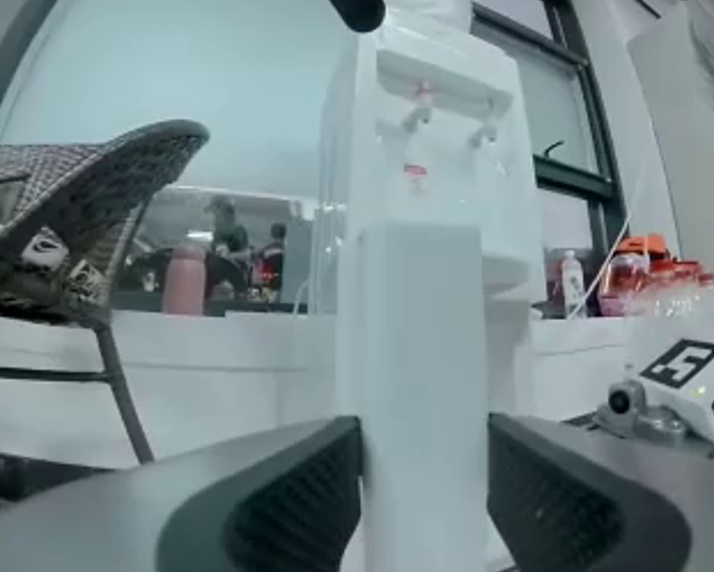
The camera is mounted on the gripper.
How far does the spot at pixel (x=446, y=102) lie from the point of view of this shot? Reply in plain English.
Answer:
Somewhere near 18.4 in.
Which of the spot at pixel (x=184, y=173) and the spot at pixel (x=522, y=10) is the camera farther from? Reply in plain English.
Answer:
The spot at pixel (x=522, y=10) is more distant.
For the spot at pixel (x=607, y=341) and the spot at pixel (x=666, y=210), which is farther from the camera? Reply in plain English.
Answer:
The farther one is the spot at pixel (x=666, y=210).
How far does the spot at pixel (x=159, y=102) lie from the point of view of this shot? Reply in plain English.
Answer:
Approximately 37.8 in.
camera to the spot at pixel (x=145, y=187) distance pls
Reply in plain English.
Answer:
The depth is 11.9 in.
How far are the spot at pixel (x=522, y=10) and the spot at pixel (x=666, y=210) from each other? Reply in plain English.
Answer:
roughly 57.6 in
